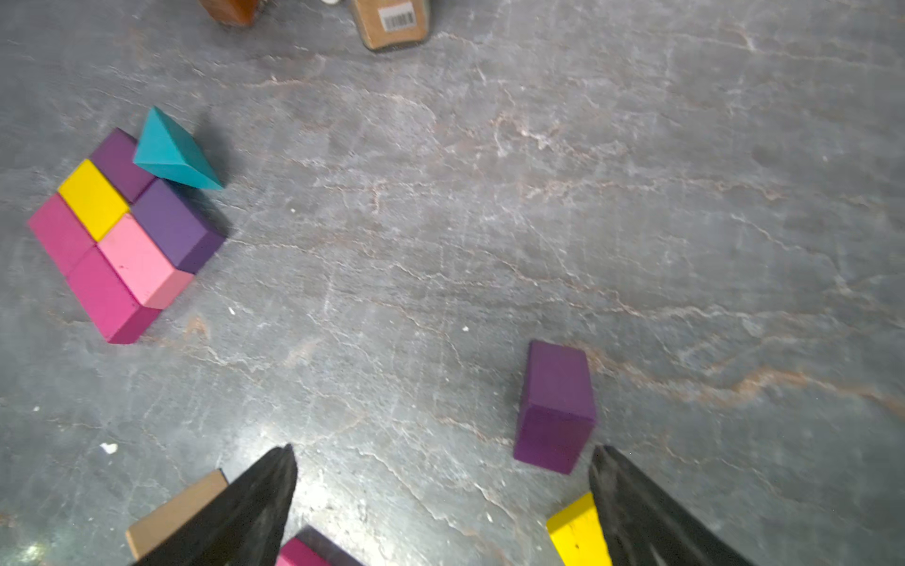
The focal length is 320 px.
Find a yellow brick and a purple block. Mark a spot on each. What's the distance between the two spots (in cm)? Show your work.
Yellow brick: at (89, 193), depth ≈ 22.3 cm
Purple block: at (557, 415), depth ≈ 13.9 cm
Gap in the image plane ≈ 32.1 cm
Depth gap = 22.3 − 13.9 = 8.4 cm
Straight-line distance = √(gap in the image plane² + depth gap²) = √(32.1² + 8.4²) = 33.2 cm
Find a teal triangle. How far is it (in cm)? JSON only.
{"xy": [168, 152], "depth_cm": 20.1}
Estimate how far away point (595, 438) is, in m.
0.16
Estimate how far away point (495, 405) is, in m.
0.17
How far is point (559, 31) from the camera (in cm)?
21.5
